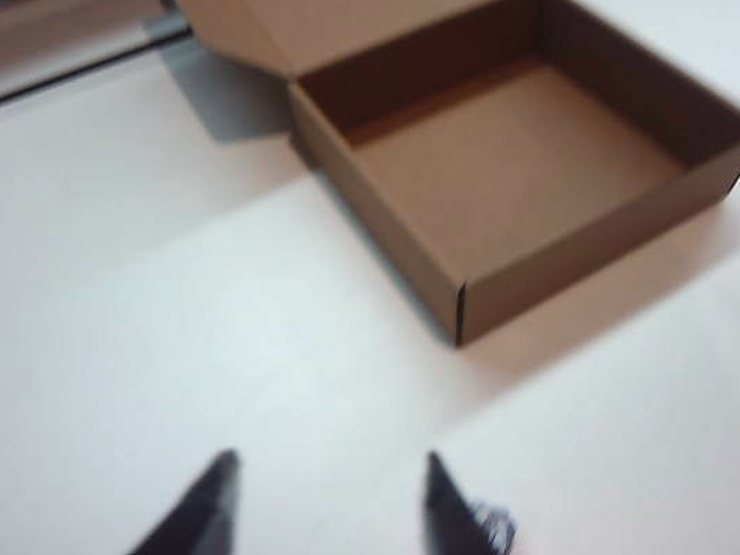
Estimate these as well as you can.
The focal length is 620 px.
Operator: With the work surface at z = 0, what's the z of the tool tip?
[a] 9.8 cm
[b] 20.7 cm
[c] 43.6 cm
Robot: [b] 20.7 cm
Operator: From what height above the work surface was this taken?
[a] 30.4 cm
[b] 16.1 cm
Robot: [a] 30.4 cm
